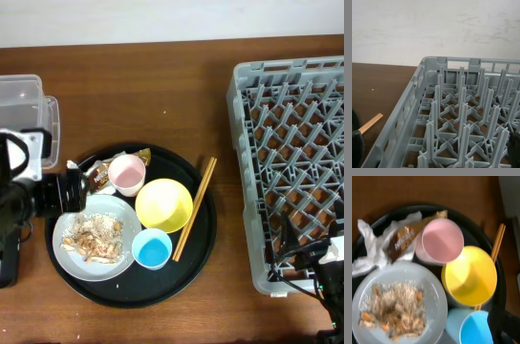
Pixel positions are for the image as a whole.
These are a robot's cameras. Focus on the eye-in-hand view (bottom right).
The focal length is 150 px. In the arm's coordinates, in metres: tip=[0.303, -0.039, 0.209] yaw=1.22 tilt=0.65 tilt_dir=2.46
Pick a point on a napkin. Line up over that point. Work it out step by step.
Napkin: pixel (370, 246)
Going straight down, the gripper lands at: (388, 293)
Gap right in the image ≈ -0.037 m
Gap up in the image ≈ 0.084 m
Image right, in the arm's axes = (cos(yaw), sin(yaw)) = (cos(1.22), sin(1.22)) = (0.344, 0.939)
Image up, in the arm's axes = (-sin(yaw), cos(yaw)) = (-0.939, 0.344)
Move = gap right · image right + gap up · image up = -0.037 · (0.344, 0.939) + 0.084 · (-0.939, 0.344) = (-0.092, -0.006) m
Target = tip + move = (0.303, -0.039) + (-0.092, -0.006) = (0.211, -0.045) m
Distance to move = √((-0.092)² + (-0.006)²) = 0.092 m
Lined up to begin with (within 0.02 m)? 0.092 ≥ 0.02, so no
